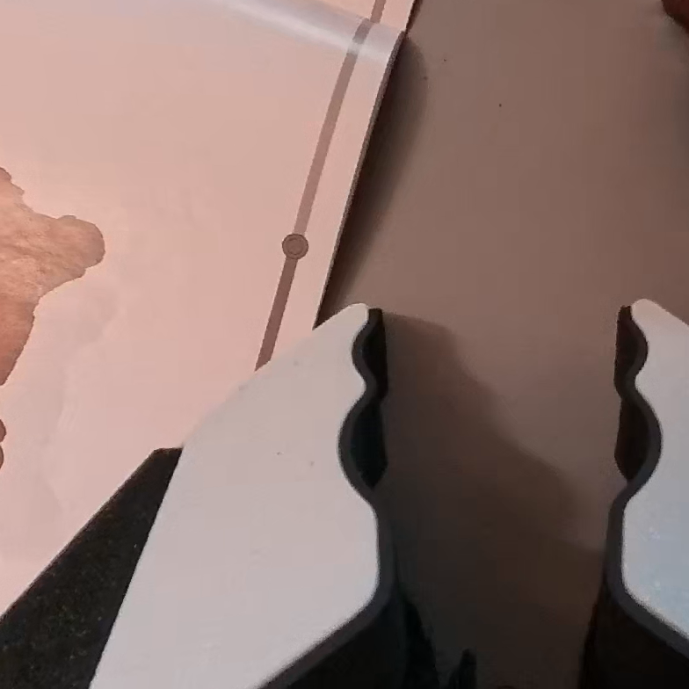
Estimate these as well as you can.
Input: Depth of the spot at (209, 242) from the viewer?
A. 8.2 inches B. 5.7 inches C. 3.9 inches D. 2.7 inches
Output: B.
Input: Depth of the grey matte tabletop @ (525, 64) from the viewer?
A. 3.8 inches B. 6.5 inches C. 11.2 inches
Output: B.
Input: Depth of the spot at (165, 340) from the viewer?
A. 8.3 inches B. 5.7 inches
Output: B.
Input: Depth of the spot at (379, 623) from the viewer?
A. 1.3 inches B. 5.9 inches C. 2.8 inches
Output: C.
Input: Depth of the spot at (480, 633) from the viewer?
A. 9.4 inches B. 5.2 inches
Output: B.
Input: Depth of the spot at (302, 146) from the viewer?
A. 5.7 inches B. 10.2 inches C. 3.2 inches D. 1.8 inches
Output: A.
